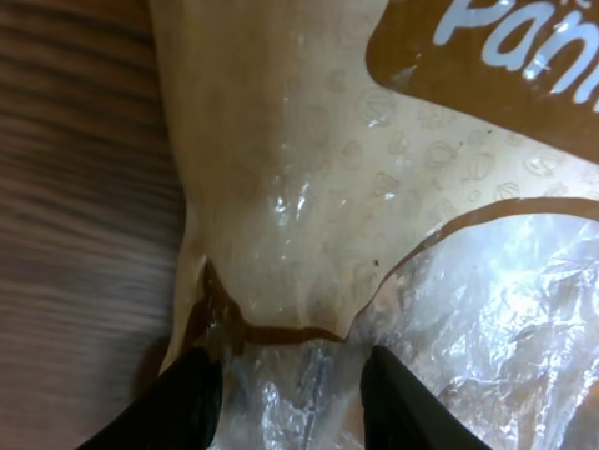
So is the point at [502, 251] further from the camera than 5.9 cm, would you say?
yep
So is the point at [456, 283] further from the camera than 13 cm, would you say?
nope
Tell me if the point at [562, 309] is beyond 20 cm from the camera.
nope
